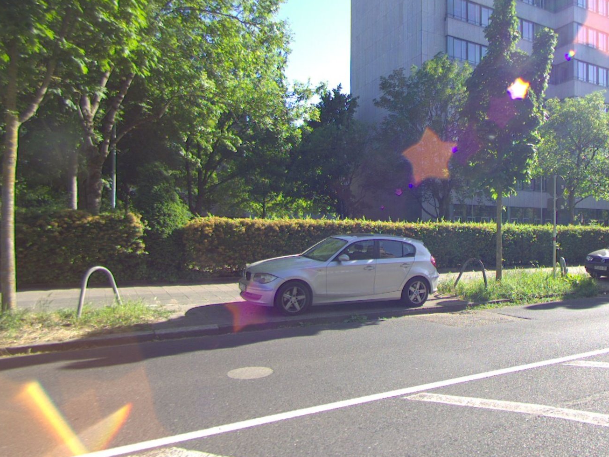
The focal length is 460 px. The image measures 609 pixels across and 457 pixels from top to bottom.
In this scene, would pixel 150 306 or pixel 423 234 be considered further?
pixel 423 234

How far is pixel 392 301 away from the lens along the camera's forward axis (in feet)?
31.7

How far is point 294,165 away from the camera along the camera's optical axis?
45777 millimetres

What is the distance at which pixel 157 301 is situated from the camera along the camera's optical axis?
9665 mm

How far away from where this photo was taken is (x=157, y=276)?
12128 mm

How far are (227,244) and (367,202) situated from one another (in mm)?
36920

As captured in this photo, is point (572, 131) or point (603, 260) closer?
point (603, 260)

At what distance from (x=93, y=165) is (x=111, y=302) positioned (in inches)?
234

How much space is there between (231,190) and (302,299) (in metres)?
43.8

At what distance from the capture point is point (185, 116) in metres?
21.1

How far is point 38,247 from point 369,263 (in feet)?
24.4

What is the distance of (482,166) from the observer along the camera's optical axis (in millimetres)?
10953

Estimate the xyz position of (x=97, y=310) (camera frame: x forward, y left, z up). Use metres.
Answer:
(8.57, 3.56, -1.37)

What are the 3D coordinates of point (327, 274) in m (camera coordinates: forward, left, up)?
(8.60, -0.45, -0.82)

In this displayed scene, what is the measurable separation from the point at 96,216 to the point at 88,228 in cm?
32

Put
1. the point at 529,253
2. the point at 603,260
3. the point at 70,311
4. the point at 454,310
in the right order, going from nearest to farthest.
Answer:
the point at 70,311
the point at 454,310
the point at 603,260
the point at 529,253

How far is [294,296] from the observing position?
850 cm

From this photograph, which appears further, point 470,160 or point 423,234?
point 423,234

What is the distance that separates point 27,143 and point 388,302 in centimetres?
1126

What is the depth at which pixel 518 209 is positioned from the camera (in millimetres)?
47291

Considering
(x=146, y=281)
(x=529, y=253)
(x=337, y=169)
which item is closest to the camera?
(x=146, y=281)

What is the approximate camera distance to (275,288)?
8.26 metres

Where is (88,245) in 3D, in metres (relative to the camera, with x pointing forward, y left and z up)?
(11.43, 4.96, -0.37)
